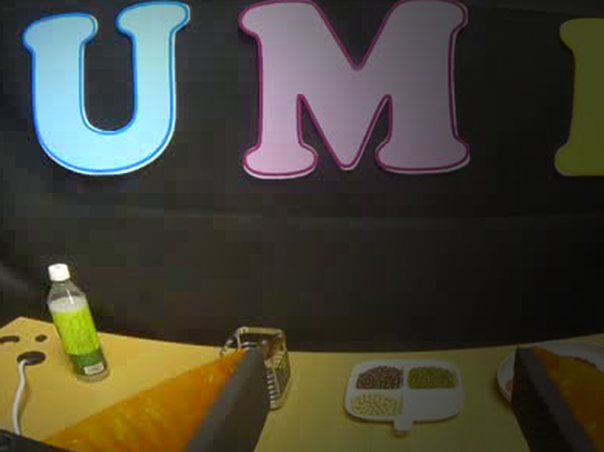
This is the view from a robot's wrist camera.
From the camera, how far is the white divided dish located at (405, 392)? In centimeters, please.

64.4 centimetres

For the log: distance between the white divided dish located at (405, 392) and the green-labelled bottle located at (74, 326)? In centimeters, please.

48.8 centimetres

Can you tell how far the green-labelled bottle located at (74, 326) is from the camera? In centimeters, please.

70.8 centimetres

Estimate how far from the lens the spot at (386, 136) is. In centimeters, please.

76.1 centimetres

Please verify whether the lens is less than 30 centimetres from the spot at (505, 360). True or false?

False

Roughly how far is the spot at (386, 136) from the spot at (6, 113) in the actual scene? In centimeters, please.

73.2 centimetres

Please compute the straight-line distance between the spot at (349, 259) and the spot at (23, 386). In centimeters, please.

59.9 centimetres

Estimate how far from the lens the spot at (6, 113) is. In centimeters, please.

85.6 centimetres

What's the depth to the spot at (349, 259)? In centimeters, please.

83.3 centimetres

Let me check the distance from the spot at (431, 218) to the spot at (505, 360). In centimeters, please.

28.5 centimetres

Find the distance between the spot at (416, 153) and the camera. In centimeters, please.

76.2 centimetres

